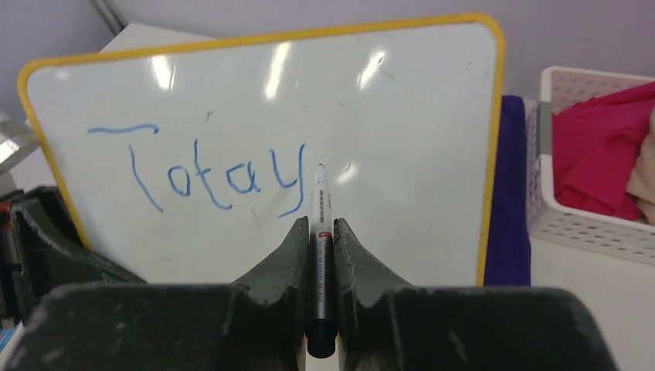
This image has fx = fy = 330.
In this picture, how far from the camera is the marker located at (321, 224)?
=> ~5.5 inches.
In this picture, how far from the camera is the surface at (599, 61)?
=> ~17.2 inches.
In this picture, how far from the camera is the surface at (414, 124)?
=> ~9.9 inches.
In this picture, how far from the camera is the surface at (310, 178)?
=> ~10.6 inches.
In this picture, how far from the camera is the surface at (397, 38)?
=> ~8.9 inches.
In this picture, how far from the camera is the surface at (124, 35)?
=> ~26.5 inches.
